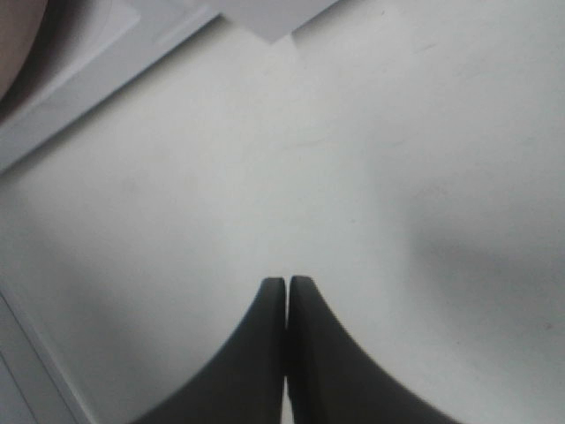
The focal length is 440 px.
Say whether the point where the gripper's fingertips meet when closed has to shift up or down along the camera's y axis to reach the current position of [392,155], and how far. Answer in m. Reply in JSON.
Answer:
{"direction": "up", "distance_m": 0.048}

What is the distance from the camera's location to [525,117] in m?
0.16

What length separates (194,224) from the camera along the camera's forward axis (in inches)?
9.77

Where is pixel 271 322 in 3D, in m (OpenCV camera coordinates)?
(-0.002, 0.026, 0.092)

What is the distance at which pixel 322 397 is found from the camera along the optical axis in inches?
2.61

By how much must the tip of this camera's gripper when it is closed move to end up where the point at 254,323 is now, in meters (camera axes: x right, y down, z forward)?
(-0.006, -0.005, -0.029)

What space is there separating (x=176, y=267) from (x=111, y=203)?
0.247 feet

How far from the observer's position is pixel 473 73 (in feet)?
0.57

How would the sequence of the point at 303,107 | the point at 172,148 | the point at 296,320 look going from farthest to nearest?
the point at 172,148
the point at 303,107
the point at 296,320

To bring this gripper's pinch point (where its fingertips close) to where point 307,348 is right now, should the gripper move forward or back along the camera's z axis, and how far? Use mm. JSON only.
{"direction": "back", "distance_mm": 38}

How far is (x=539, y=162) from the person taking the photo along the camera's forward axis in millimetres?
156

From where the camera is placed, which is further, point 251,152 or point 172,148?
point 172,148

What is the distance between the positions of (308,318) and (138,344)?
202mm

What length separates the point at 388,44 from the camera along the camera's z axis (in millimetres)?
194

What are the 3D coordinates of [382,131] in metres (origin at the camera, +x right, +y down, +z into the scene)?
(0.043, -0.028, 0.191)

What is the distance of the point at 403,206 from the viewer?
0.18 metres

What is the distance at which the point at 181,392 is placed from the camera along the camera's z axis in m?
0.07

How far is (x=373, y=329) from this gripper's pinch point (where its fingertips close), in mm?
77

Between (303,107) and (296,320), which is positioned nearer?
(296,320)

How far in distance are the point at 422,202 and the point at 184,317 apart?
144mm

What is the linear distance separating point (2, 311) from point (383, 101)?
330 millimetres

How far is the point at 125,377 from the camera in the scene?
0.27 meters

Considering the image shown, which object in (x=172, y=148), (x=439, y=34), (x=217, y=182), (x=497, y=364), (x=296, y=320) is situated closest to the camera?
(x=296, y=320)

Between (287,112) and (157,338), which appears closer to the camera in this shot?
(287,112)

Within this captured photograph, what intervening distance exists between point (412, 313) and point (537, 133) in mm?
80

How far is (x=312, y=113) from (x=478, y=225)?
0.09m

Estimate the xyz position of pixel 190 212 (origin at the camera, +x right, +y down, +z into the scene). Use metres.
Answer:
(-0.053, 0.010, 0.251)
